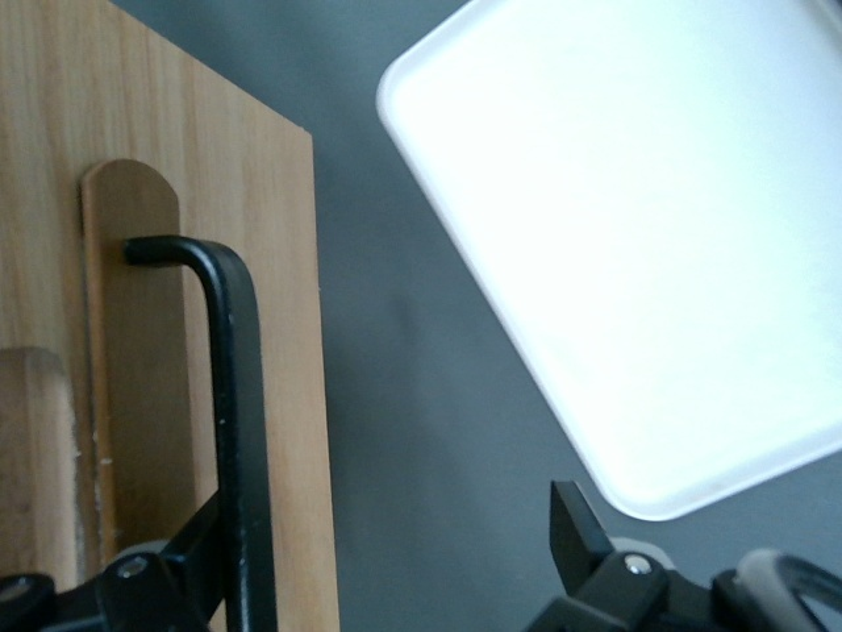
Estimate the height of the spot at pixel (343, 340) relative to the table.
0.00 m

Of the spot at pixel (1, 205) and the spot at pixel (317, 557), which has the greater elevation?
The spot at pixel (1, 205)

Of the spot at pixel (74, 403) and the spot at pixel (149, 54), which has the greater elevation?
The spot at pixel (74, 403)

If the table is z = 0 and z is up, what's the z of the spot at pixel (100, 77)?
0.26 m

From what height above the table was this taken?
0.38 m

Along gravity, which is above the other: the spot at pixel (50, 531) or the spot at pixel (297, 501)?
The spot at pixel (50, 531)

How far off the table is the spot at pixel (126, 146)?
0.26 m

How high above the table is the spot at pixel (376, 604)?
0.00 m

